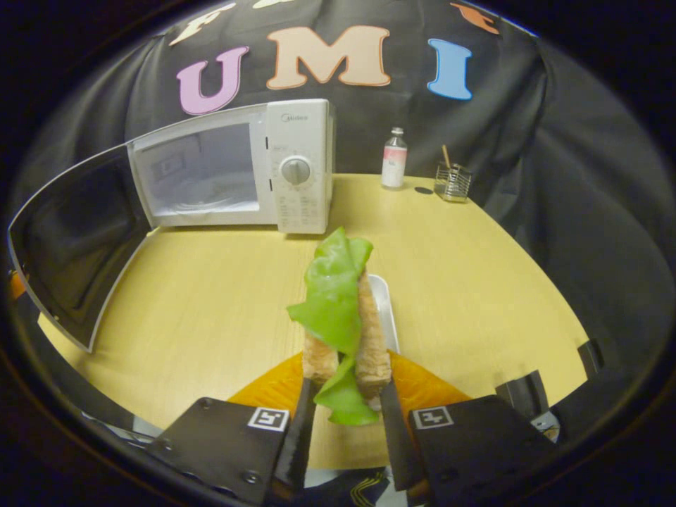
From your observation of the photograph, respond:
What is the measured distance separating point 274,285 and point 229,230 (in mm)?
199

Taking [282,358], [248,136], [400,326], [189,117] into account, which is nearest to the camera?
[282,358]

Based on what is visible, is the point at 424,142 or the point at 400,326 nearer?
the point at 400,326

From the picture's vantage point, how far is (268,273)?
311 mm

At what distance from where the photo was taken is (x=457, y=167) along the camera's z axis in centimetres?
54.2

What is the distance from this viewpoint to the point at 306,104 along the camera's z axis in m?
0.237

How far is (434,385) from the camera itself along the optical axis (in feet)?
0.278

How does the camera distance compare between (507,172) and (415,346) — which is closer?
(415,346)

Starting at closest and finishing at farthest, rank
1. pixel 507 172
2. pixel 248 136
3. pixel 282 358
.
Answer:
pixel 282 358 < pixel 248 136 < pixel 507 172

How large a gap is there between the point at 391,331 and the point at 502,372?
15.7 cm

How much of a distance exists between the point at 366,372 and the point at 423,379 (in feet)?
0.100

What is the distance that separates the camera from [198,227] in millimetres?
416

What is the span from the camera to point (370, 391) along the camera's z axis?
0.097 metres

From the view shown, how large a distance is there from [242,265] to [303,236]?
12.3 centimetres

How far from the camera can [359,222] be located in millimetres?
440

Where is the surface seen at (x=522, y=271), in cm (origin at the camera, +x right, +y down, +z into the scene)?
(34.8, 3.6, 32.2)

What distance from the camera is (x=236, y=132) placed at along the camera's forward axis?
31.0 cm

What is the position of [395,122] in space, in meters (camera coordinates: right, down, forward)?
(0.172, -0.461, 0.571)

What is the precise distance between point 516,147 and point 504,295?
0.757 m

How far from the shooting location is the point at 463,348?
0.209 meters

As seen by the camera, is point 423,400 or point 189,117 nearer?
point 423,400

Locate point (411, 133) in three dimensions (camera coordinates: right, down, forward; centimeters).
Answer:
(22.9, -43.5, 59.7)
